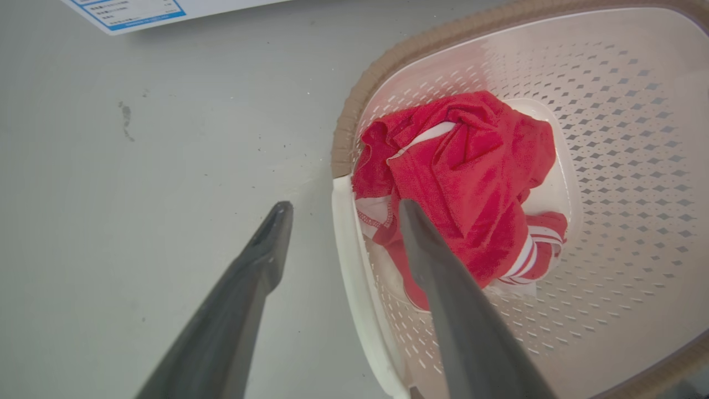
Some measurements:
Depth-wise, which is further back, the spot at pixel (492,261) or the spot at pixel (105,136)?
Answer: The spot at pixel (105,136).
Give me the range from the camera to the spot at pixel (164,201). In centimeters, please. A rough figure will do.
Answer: Roughly 30 cm.
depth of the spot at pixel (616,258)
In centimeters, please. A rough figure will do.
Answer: Roughly 27 cm.
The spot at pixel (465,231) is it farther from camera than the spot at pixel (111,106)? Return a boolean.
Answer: False
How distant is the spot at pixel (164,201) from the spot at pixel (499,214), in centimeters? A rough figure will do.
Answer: Roughly 35 cm.
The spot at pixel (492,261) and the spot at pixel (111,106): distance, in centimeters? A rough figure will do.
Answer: Roughly 43 cm.
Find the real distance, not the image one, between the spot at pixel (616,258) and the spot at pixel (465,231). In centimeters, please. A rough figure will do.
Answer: Roughly 20 cm.
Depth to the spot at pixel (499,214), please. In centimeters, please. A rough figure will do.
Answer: Roughly 23 cm.
